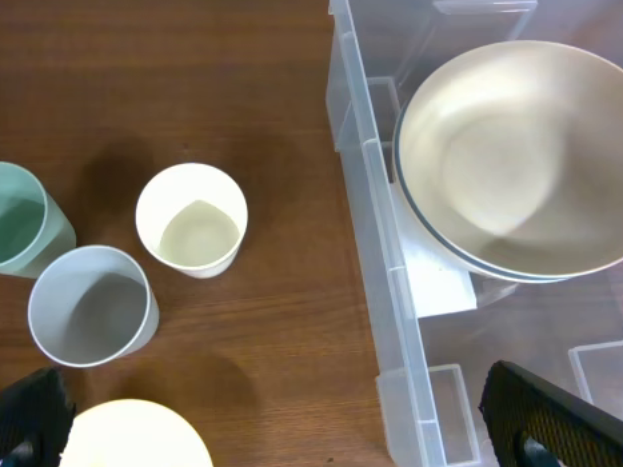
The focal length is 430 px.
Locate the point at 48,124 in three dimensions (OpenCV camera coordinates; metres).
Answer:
(-0.247, -0.102, 0.390)

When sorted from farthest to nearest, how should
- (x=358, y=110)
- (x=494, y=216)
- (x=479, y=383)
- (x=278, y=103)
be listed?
1. (x=278, y=103)
2. (x=494, y=216)
3. (x=479, y=383)
4. (x=358, y=110)

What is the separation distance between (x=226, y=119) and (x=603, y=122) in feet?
1.09

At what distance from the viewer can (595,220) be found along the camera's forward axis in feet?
1.22

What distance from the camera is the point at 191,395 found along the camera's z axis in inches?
13.25

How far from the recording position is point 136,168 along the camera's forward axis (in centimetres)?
38.8

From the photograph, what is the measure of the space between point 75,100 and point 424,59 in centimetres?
33.6

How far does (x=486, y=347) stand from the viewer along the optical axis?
1.244 ft

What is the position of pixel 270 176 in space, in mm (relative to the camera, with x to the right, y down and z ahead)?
(-39, -53, 403)

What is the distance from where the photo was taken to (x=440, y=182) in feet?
1.29

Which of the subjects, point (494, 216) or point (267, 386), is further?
point (494, 216)

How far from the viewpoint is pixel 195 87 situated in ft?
1.38

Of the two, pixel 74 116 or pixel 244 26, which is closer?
pixel 74 116

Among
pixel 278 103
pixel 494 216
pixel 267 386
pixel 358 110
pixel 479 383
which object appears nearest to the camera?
pixel 358 110

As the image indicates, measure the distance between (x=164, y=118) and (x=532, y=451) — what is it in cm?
40.1

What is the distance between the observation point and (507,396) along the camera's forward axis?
8.9cm

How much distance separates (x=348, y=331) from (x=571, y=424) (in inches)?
11.92

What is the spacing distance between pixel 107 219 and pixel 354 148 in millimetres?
221

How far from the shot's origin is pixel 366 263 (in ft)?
1.21

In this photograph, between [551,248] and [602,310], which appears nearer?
[551,248]

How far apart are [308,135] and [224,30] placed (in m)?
0.15

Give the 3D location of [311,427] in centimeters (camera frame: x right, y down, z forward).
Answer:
(0.0, 15.4, 34.2)

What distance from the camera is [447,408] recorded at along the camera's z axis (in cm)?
35.9
